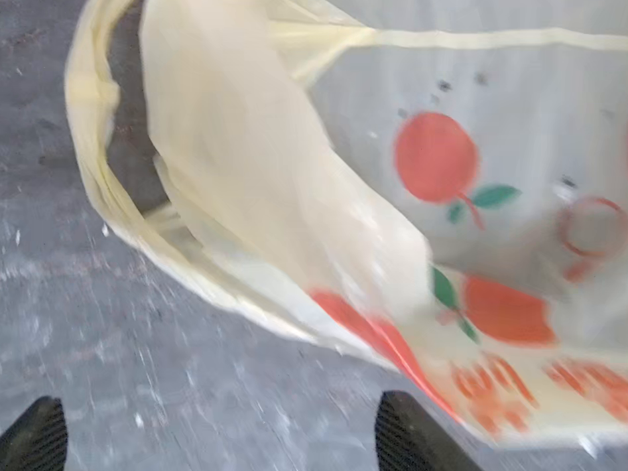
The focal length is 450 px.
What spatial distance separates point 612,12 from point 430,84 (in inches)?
4.66

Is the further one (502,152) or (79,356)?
(502,152)

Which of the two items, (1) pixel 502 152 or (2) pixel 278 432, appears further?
(1) pixel 502 152

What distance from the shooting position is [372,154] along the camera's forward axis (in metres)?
0.23

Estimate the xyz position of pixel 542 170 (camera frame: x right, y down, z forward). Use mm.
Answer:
(114, -33, 258)

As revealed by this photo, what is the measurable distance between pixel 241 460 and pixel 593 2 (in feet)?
0.96

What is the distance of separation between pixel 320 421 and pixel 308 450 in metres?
0.01

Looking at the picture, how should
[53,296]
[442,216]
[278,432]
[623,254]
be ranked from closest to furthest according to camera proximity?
[53,296] → [278,432] → [442,216] → [623,254]

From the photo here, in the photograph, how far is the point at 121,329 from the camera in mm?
195

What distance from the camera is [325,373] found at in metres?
0.22

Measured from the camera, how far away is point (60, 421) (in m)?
0.08

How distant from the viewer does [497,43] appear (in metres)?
0.26

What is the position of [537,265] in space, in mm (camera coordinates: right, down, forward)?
(106, 11, 252)

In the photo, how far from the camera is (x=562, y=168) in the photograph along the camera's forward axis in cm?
26.1

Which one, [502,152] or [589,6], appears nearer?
[502,152]

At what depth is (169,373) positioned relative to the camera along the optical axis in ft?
0.66

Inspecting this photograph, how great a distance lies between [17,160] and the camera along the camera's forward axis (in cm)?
18.4

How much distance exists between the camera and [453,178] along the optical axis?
24.4 centimetres

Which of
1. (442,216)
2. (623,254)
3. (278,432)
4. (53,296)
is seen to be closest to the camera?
(53,296)

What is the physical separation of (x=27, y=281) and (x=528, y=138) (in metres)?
0.26

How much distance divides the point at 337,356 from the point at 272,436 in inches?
1.73

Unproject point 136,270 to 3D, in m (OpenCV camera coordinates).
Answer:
(-0.083, 0.015, 0.198)

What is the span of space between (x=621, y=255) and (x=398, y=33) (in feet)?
0.50
